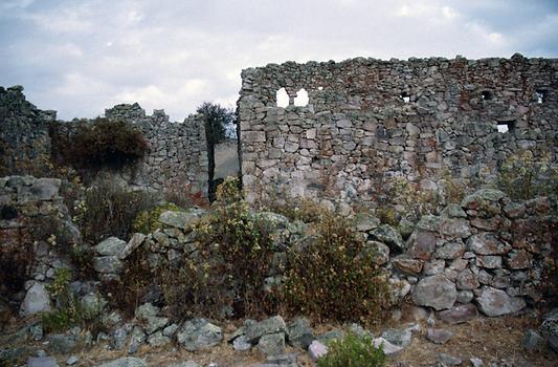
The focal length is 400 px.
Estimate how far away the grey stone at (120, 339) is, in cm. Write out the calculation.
Endpoints: (122, 326), (116, 349)
True size ≈ 26.1 cm
Size in pixels = √((122 − 116)² + (349 − 326)²) = 24 px
Distance from the camera = focal length × true size ÷ size in pixels = 400 × 26.1 ÷ 24 = 435.0 cm
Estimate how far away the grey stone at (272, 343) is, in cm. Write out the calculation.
Endpoints: (255, 346), (285, 345)
True size ≈ 30.2 cm
Size in pixels = √((285 − 255)² + (346 − 345)²) = 30 px
Distance from the camera = focal length × true size ÷ size in pixels = 400 × 30.2 ÷ 30 = 402.7 cm
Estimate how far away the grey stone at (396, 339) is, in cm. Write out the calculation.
Endpoints: (382, 333), (410, 341)
True size ≈ 31.7 cm
Size in pixels = √((410 − 382)² + (341 − 333)²) = 29 px
Distance from the camera = focal length × true size ÷ size in pixels = 400 × 31.7 ÷ 29 = 437.2 cm
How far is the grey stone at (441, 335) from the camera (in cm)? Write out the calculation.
Endpoints: (426, 335), (452, 337)
True size ≈ 28.4 cm
Size in pixels = √((452 − 426)² + (337 − 335)²) = 26 px
Distance from the camera = focal length × true size ÷ size in pixels = 400 × 28.4 ÷ 26 = 436.9 cm
